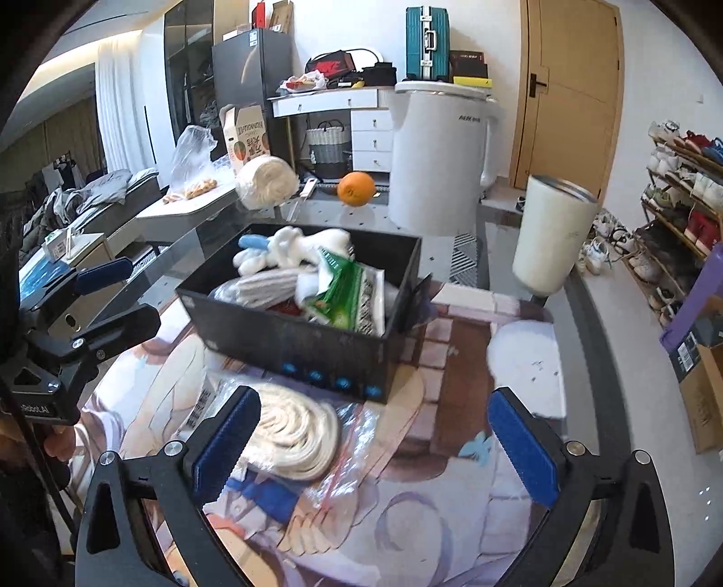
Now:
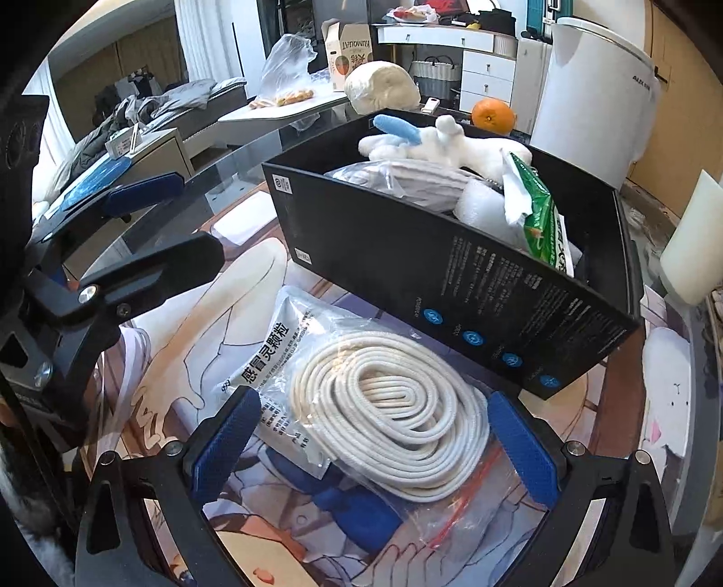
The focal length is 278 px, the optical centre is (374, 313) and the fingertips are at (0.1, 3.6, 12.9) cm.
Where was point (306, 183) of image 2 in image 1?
[199, 300]
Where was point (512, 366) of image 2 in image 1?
[345, 387]
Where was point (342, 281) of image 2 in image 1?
[238, 357]
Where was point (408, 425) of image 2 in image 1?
[281, 434]
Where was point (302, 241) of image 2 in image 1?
[209, 335]
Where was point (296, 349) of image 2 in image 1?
[215, 404]
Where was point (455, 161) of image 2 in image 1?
[294, 259]
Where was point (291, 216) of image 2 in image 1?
[198, 320]
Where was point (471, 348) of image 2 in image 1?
[317, 381]
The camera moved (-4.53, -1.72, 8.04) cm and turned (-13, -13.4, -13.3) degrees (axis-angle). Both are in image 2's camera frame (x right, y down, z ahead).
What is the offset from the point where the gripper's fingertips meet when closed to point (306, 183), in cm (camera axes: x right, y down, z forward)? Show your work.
In image 1: (199, 300)
Lens distortion: too large to triangulate
Estimated depth ≈ 11.0 cm
Right of the camera ≈ -3.0 cm
Down from the camera ≈ -5.7 cm
From the fingertips = (right, down, depth) - fingertips = (-3.0, -5.7, 11.0) - (0.1, 3.6, 12.9) = (-3.1, -9.3, -1.9) cm
Is that point where the fingertips would close? no
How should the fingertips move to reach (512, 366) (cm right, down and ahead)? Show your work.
In image 1: (345, 387)
Lens distortion: too large to triangulate
Estimated depth ≈ 11.7 cm
Right of the camera ≈ 6.4 cm
Down from the camera ≈ 2.5 cm
From the fingertips = (right, down, depth) - fingertips = (6.4, 2.5, 11.7) - (0.1, 3.6, 12.9) = (6.3, -1.1, -1.2) cm
Is that point where the fingertips would close? no
